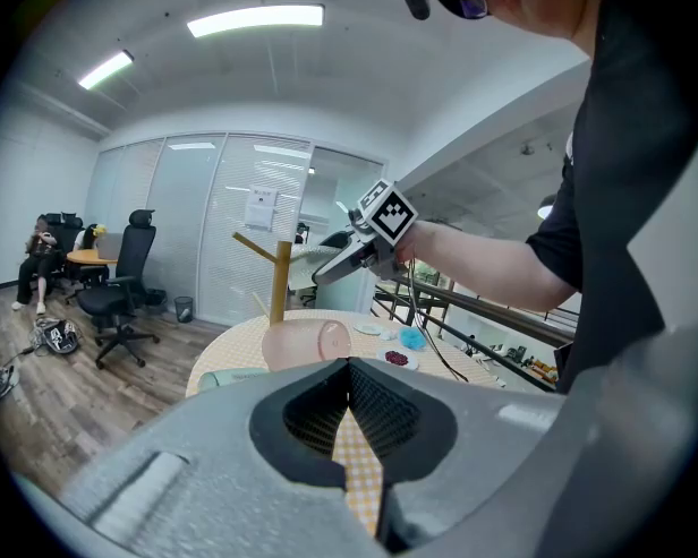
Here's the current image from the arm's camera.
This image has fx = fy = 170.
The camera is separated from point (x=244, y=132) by 1.5 meters.
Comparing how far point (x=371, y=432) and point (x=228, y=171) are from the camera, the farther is point (x=228, y=171).
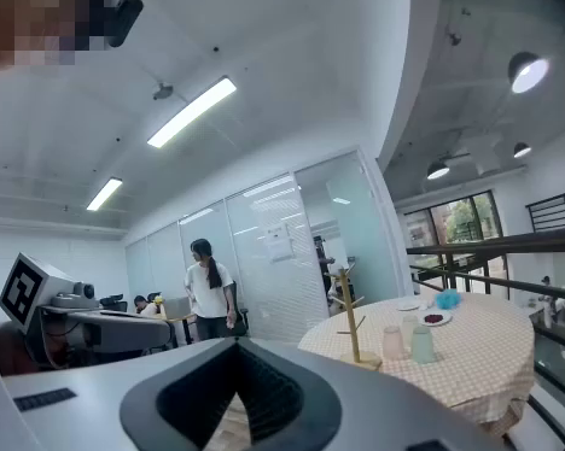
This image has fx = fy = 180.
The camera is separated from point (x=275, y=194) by 2.6 meters.
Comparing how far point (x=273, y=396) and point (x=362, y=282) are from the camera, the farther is point (x=362, y=282).
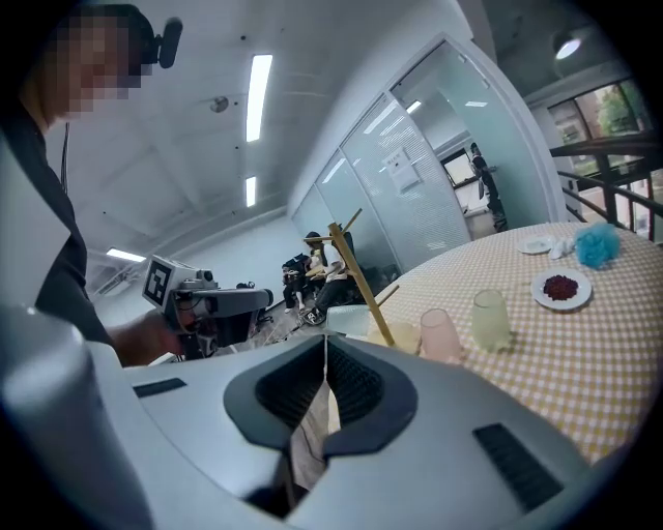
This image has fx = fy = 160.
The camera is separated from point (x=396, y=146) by 1.6 meters.
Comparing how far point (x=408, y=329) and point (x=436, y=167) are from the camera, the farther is point (x=436, y=167).
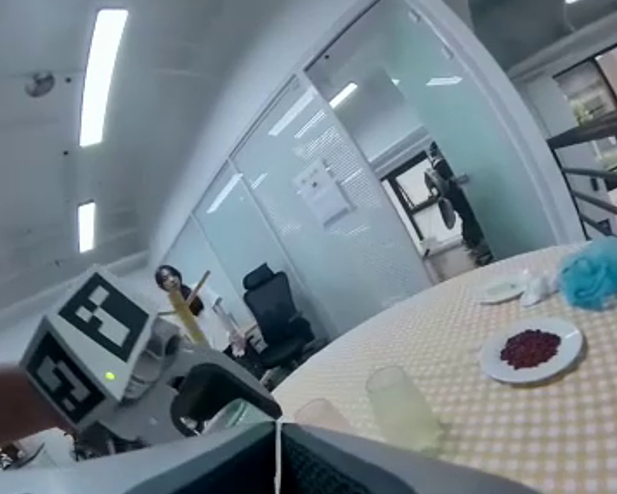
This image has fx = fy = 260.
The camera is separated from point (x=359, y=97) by 2.7 meters.
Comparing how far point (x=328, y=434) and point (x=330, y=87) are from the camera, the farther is point (x=330, y=87).
